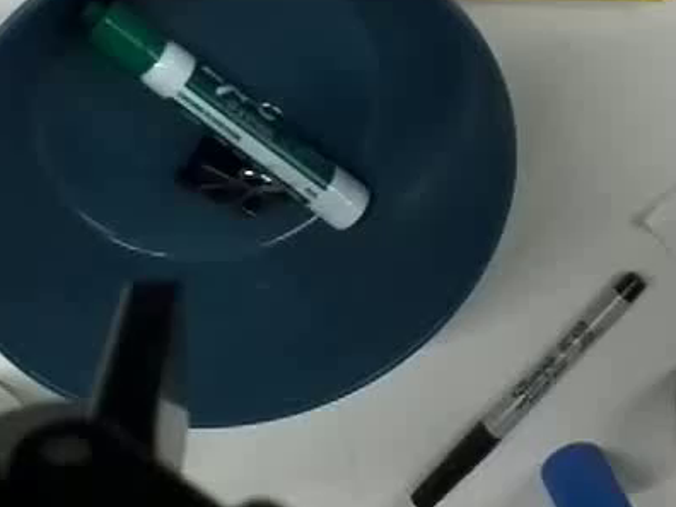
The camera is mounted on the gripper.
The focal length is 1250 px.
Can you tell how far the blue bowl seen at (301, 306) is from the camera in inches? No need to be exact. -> 17
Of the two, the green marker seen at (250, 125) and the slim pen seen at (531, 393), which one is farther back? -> slim pen
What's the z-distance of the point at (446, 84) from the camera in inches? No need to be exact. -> 16
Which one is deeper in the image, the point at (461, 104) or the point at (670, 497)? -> point at (670, 497)
